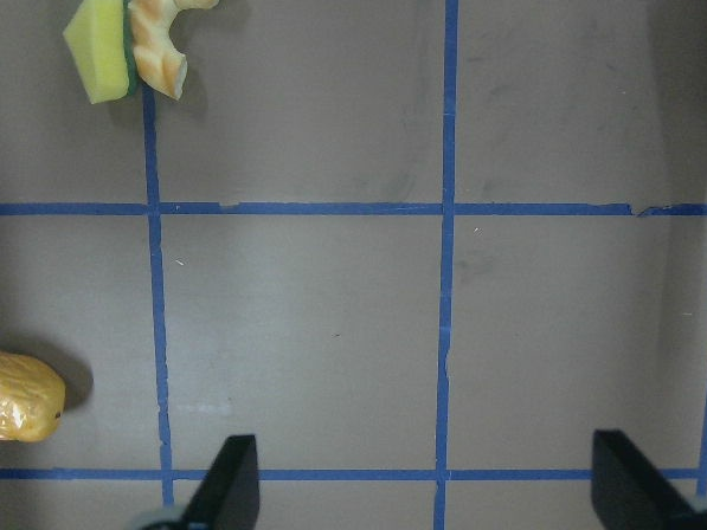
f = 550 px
claw alignment to the croissant at <172, 15>	left by 17cm, up by 21cm
jaw tips to the croissant at <172, 15> forward along the gripper's pointing direction	27cm
